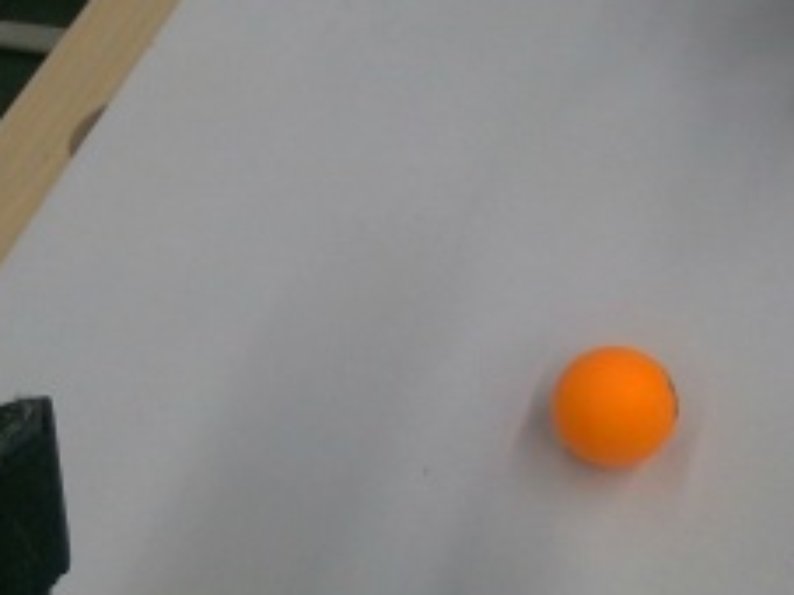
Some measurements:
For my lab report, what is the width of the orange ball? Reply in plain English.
Just about 0.038m.
